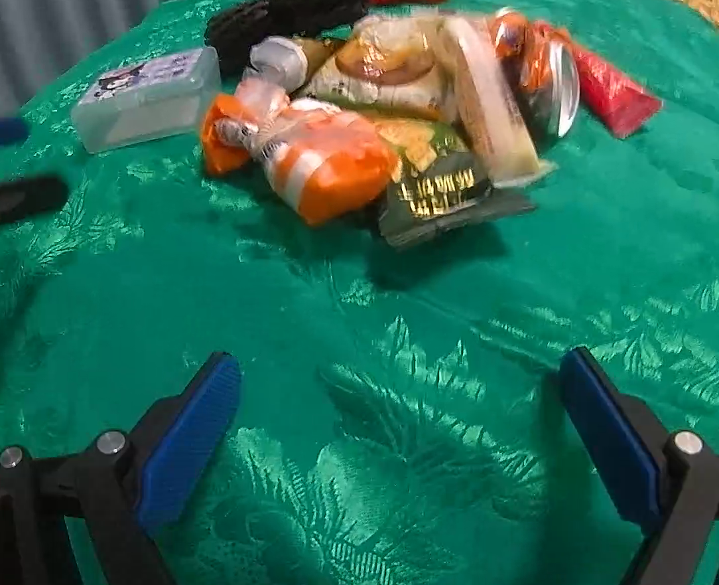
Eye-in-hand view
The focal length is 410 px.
> Of the two, point (523, 524) and point (424, 161), which is closest to the camera?
point (523, 524)
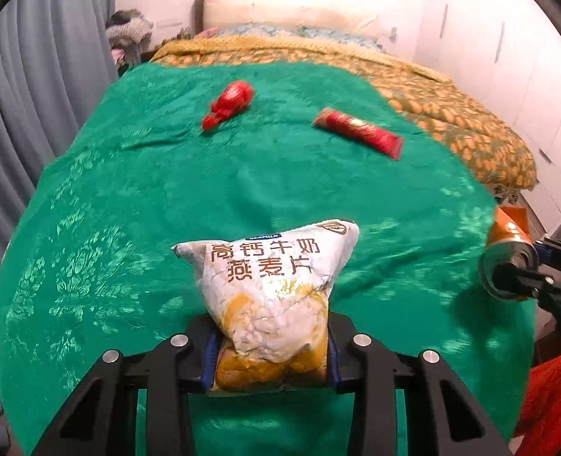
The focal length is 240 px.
> Of the two, point (428, 70) and point (313, 201), which is closest to the camera?
point (313, 201)
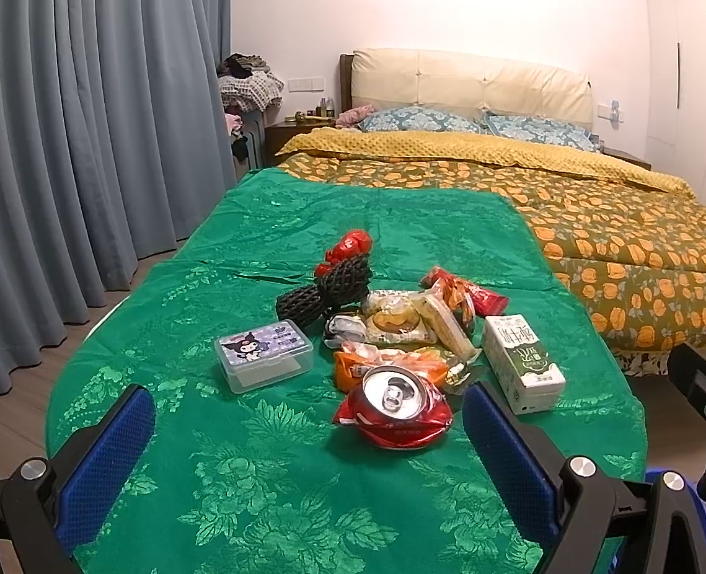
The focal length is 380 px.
> Of the two, point (331, 109) and point (131, 207), which is closest to the camera?
point (131, 207)
